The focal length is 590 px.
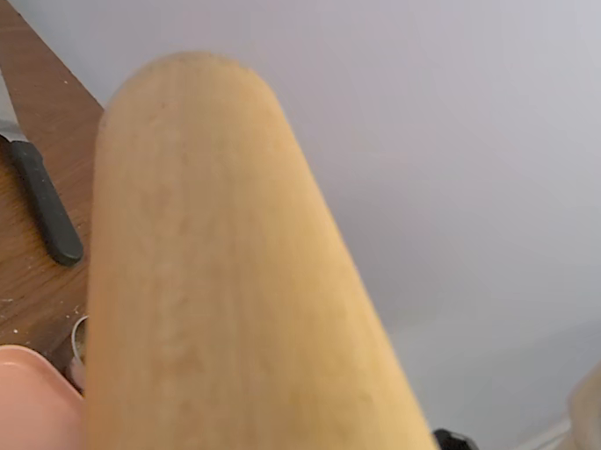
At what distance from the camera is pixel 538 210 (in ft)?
2.324

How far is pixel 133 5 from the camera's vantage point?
2.428ft

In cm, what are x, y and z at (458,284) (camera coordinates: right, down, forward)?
(18.2, 6.9, 74.9)

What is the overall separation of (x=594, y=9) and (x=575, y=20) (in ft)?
0.060

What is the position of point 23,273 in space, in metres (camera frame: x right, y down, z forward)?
(-0.233, 0.038, 0.462)

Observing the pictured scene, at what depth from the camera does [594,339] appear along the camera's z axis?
74.3 cm

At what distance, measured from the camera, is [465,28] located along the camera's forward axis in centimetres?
67.4

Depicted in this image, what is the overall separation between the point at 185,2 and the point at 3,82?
0.242 metres

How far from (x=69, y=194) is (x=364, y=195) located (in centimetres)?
35.0

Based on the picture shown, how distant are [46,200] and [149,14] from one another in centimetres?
33.0

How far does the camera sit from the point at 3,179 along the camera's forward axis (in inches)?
20.20

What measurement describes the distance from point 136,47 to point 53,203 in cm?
31.5

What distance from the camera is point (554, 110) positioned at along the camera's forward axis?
680 mm

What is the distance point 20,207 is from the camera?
508 millimetres

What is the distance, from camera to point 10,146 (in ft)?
1.706

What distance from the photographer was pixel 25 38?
717mm

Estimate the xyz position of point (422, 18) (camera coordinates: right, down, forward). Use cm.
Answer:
(12.5, -20.9, 68.0)

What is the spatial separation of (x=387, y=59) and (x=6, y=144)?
1.389ft
